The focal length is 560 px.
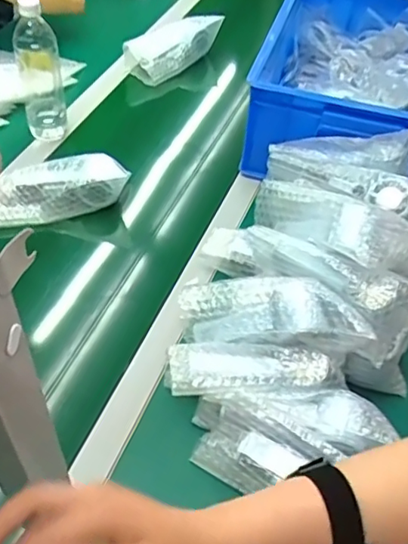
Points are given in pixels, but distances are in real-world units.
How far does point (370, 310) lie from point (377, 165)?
235 mm

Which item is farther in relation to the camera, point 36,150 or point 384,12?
point 384,12

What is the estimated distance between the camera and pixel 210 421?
60.4 cm

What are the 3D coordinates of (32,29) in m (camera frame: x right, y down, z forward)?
(-0.254, -0.359, 0.836)

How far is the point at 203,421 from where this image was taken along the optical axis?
1.997 feet

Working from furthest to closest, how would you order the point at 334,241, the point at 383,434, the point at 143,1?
the point at 143,1 → the point at 334,241 → the point at 383,434

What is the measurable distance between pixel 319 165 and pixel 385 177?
84 millimetres

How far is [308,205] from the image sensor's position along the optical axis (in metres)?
0.664

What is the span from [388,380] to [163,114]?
751 mm

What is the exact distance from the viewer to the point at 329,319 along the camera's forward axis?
591mm

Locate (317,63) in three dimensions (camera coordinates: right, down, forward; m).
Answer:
(0.208, -0.383, 1.051)

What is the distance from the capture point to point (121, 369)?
70.2 centimetres

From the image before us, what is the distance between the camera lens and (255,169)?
90.2 centimetres

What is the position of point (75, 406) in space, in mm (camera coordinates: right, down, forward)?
(-158, 167, 682)

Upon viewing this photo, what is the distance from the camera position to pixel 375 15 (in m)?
1.079

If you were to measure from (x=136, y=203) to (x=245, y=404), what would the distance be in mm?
555

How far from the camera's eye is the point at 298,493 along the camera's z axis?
355mm

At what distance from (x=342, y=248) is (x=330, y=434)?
193mm

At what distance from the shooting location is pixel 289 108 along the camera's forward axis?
2.652ft

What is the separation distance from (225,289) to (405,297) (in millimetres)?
189

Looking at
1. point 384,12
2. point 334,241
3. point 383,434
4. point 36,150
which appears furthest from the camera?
point 384,12

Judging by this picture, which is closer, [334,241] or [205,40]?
[334,241]
